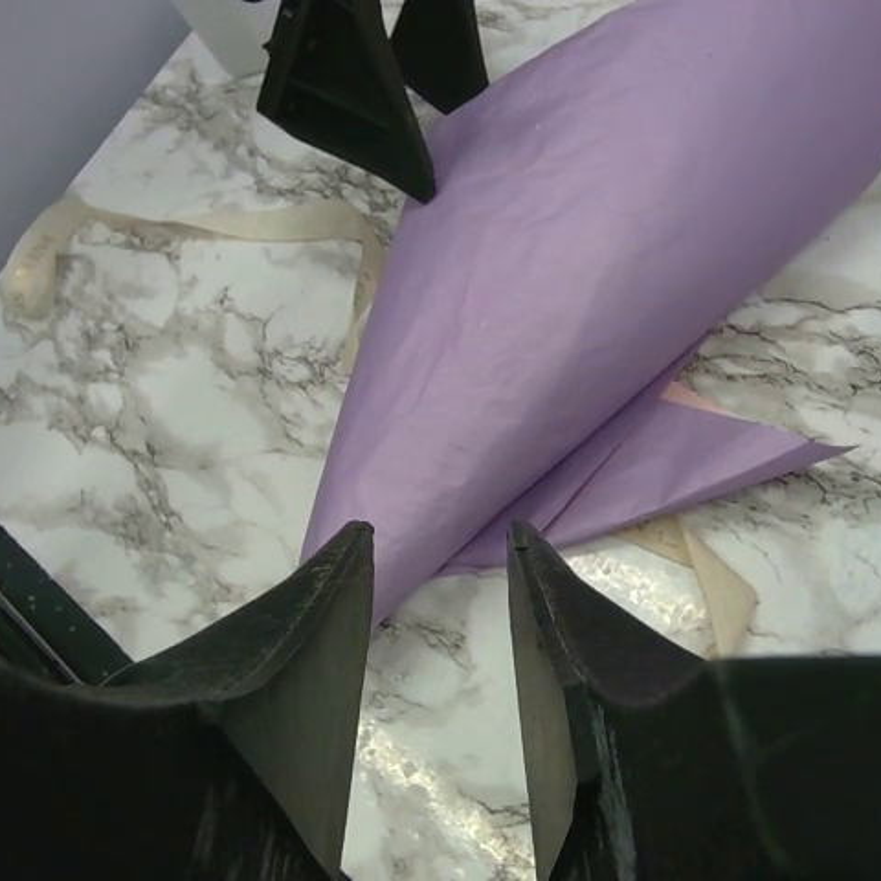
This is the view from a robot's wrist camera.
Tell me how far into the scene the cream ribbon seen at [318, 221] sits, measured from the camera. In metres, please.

approximately 0.496 metres

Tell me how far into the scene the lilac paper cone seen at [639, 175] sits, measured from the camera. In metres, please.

approximately 0.301 metres

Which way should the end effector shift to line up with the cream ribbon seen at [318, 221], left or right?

left

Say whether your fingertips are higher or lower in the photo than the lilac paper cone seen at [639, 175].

lower

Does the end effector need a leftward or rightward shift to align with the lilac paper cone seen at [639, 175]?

right

